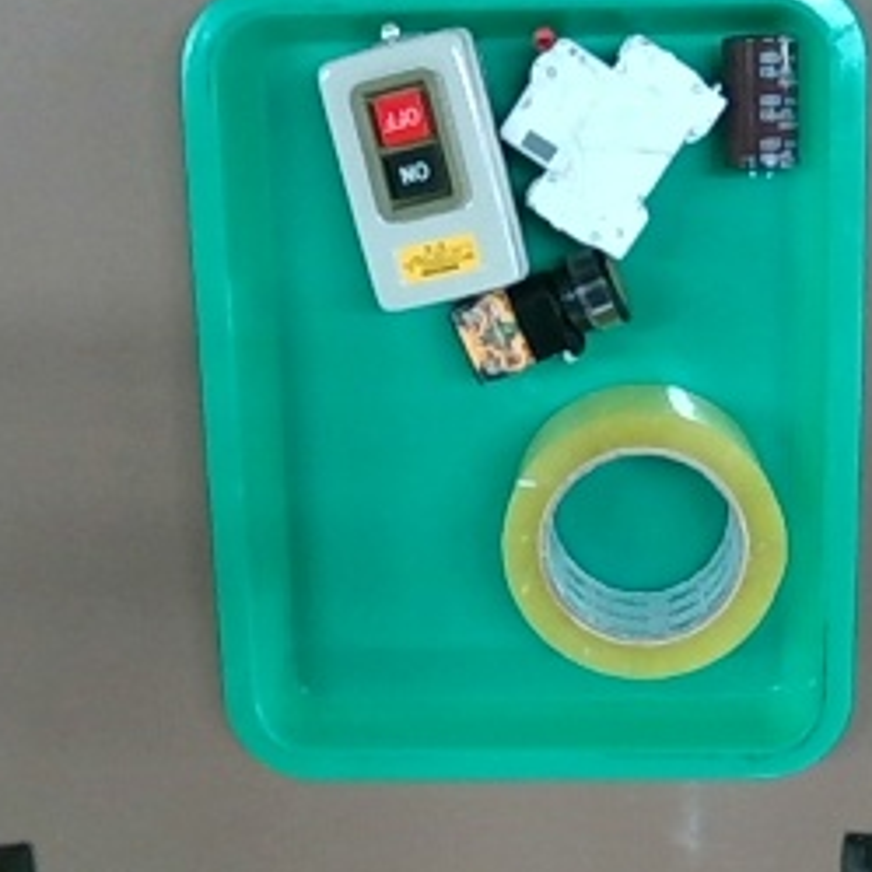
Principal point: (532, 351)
Q: how far is the tape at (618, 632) from the camera along each axis (x right, y down, z forward)? give three numbers in centimetres.
A: (3.4, 11.3, 54.8)
